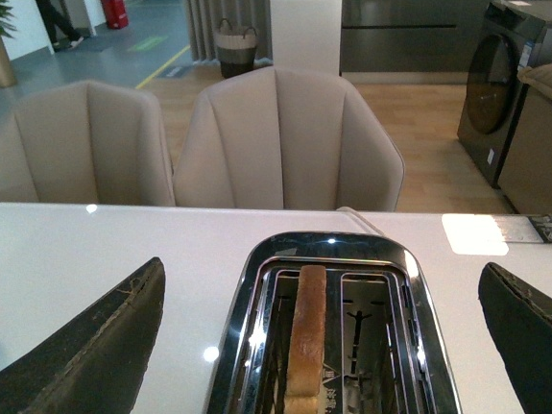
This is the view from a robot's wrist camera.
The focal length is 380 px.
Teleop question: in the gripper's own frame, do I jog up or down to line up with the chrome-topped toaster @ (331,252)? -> Shift down.
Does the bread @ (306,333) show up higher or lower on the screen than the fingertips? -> The bread @ (306,333) is lower in the frame.
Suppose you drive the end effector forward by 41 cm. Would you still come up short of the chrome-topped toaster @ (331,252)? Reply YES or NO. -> NO
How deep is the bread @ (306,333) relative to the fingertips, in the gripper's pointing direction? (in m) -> 0.065 m from the fingertips.
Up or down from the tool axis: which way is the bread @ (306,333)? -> The gripper should go down.
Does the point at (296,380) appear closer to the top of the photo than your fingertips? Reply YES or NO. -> NO.
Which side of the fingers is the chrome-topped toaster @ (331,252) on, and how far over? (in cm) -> Around 2.7 cm to the right.
